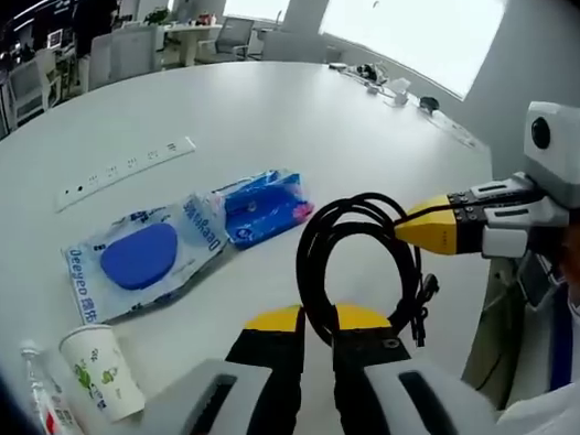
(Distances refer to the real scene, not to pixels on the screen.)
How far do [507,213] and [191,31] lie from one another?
140.45 inches

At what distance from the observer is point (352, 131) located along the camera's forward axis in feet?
1.91

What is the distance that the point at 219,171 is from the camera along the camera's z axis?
0.37 metres

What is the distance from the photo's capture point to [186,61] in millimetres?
2626

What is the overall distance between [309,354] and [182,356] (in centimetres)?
13.2

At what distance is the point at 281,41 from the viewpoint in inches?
46.99

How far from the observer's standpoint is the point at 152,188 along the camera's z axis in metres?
0.32

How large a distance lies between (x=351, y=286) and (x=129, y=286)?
0.875ft

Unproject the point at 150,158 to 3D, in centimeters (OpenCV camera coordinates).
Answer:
(-25.5, -10.1, 35.6)

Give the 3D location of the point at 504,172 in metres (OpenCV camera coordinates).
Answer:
(1.874, -0.373, 1.363)

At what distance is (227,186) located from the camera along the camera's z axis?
0.35 m

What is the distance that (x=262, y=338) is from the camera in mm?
76

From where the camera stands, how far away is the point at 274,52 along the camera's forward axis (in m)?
1.21

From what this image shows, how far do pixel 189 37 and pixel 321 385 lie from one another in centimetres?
361.2

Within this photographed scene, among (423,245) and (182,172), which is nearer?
(423,245)

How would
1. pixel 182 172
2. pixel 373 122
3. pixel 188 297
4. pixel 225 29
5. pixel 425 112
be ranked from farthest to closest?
pixel 225 29
pixel 425 112
pixel 373 122
pixel 182 172
pixel 188 297

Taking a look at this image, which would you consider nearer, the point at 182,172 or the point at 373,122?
the point at 182,172

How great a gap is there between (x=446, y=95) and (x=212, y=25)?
309.8 centimetres

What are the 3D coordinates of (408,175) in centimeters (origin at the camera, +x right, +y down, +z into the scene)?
(28.3, -9.9, 49.9)

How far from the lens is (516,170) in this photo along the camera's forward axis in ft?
4.14

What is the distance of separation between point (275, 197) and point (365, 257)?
0.507 ft

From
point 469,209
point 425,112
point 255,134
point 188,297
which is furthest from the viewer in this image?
point 425,112

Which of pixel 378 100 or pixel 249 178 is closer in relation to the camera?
pixel 249 178
